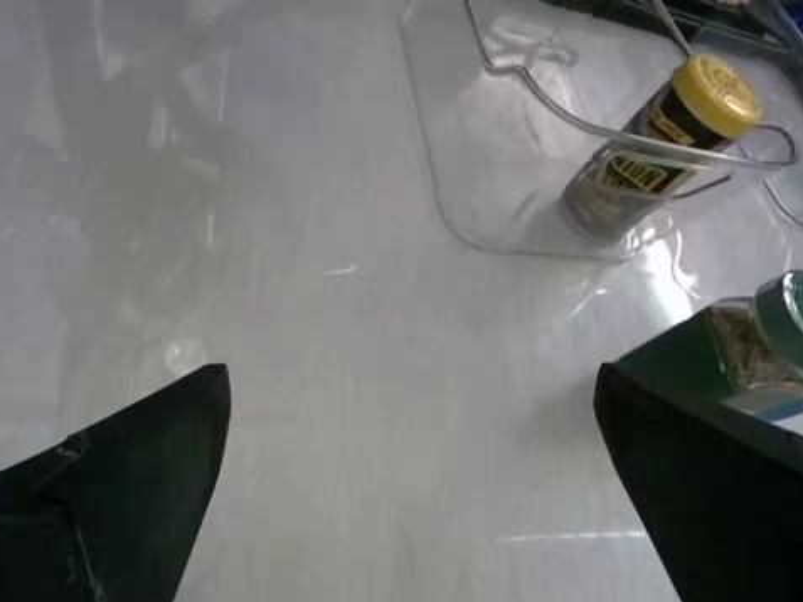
<question>If the photo were flipped upside down, which of the yellow-lidded spice jar near 704,110 or the green jar near 775,343 would end up nearer the top edge?</question>
<answer>the green jar</answer>
<question>Relative to the yellow-lidded spice jar near 704,110, which way, left or right in the camera view, is the gripper's sideways misalignment?</question>
<answer>left</answer>
